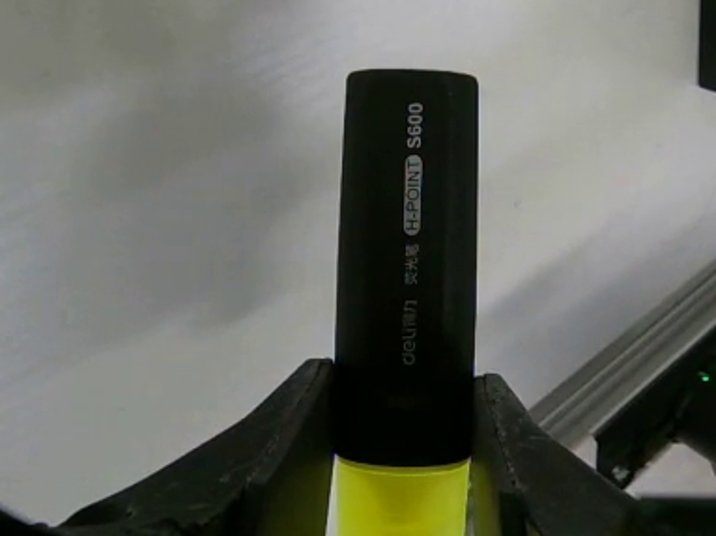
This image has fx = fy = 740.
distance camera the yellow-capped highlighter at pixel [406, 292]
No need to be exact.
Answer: 138 mm
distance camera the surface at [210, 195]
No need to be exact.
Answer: 211 mm
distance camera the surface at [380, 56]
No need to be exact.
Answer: 225 mm
